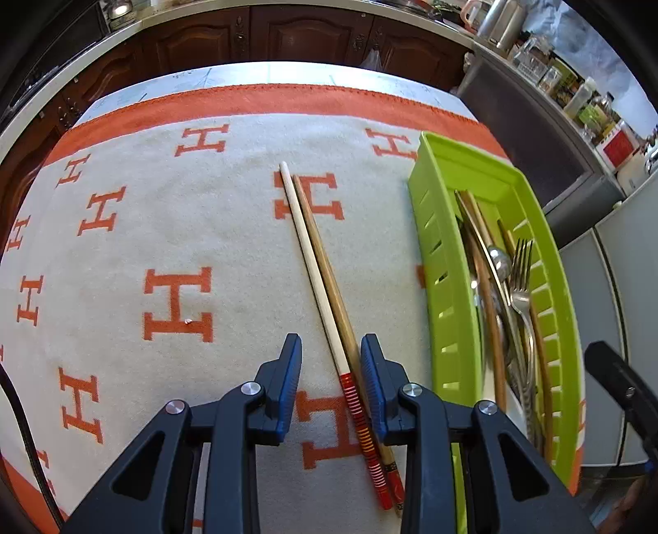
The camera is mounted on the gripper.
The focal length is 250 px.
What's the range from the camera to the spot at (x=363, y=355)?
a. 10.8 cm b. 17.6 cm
a

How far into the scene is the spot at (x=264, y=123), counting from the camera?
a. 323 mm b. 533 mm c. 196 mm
c

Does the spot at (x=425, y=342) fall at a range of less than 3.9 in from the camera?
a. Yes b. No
b

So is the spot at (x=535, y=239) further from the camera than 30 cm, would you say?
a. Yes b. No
b

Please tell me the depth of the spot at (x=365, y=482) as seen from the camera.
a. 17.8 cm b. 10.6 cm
b

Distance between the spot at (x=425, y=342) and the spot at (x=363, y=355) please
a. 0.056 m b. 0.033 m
a

